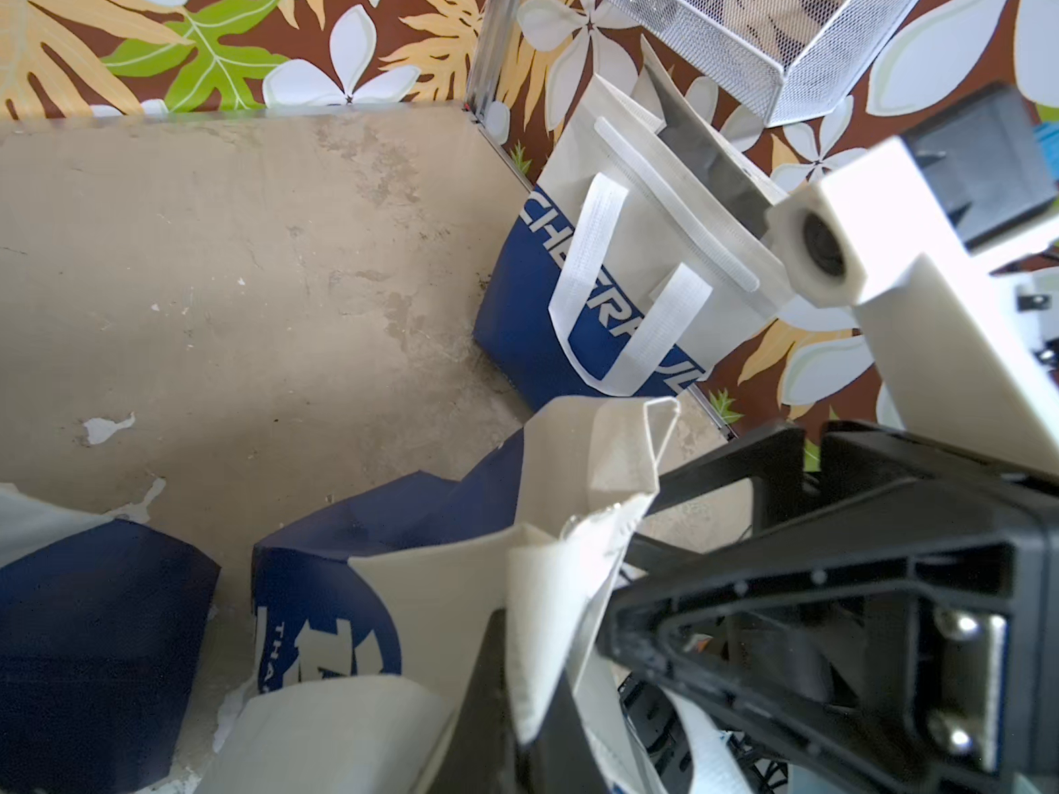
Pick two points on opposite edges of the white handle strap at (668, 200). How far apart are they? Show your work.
Real size ≈ 15.3 cm
Edge pixels: (595, 122), (753, 291)
Apparent size = √((753 - 595)² + (291 - 122)²) = 231 px
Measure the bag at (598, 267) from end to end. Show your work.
Real size ≈ 18.9 cm
Edge pixels: (534, 190), (695, 381)
Apparent size = √((695 - 534)² + (381 - 190)²) = 250 px
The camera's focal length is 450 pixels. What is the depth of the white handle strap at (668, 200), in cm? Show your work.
Distance from the camera = focal length × real size / apparent size = 450 × 15.3 / 231 = 29.8 cm
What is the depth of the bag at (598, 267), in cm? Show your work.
Distance from the camera = focal length × real size / apparent size = 450 × 18.9 / 250 = 34.0 cm
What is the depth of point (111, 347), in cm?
37.0
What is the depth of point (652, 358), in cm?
31.2
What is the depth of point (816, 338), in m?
0.512
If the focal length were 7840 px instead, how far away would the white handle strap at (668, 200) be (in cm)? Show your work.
Distance from the camera = focal length × real size / apparent size = 7840 × 15.3 / 231 = 519.3 cm
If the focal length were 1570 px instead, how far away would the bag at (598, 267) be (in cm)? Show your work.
Distance from the camera = focal length × real size / apparent size = 1570 × 18.9 / 250 = 118.7 cm
